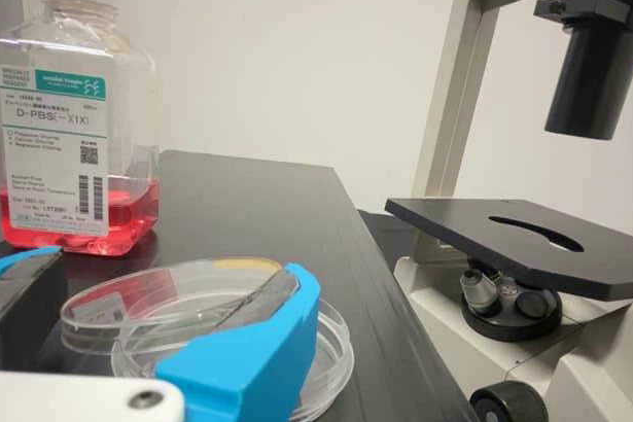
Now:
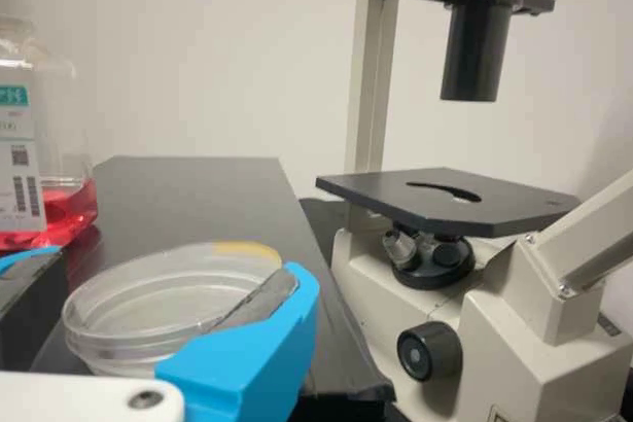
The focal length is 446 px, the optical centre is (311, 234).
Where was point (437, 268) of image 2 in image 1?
[520, 318]
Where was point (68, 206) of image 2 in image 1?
[132, 210]
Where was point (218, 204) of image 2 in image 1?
[280, 218]
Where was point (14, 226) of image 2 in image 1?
[74, 228]
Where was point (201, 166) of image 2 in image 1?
[256, 171]
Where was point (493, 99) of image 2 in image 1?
[609, 138]
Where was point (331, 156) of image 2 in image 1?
[381, 171]
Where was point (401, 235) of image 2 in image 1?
[484, 277]
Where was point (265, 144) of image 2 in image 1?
[314, 152]
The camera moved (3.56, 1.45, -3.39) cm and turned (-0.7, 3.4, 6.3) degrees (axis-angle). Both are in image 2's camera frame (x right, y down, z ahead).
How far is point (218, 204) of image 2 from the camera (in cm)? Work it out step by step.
Match in image 1: (280, 218)
Lens distortion: small
Corrected for the turn = (280, 218) rotated by (0.7, -3.4, -6.3) degrees = (251, 217)
Shift in x = 251 − 218 = 33 px
Pixels from centre = 251 − 311 = -60 px
Depth = (focal length × move right − pixels from centre × move ahead) ÷ shift = (446 × 3.56 − (-60) × (-3.39)) ÷ 33 = (1587.76 − 203.4) ÷ 33 = 1384.36 ÷ 33 = 42.0 cm
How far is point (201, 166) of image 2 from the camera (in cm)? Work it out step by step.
Match in image 1: (256, 171)
Lens distortion: small
Corrected for the turn = (256, 171) rotated by (0.7, -3.4, -6.3) degrees = (222, 173)
Shift in x = 222 − 201 = 21 px
Pixels from centre = 222 − 311 = -89 px
Depth = (focal length × move right − pixels from centre × move ahead) ÷ shift = (446 × 3.56 − (-89) × (-3.39)) ÷ 21 = (1587.76 − 301.71) ÷ 21 = 1286.05 ÷ 21 = 61.2 cm
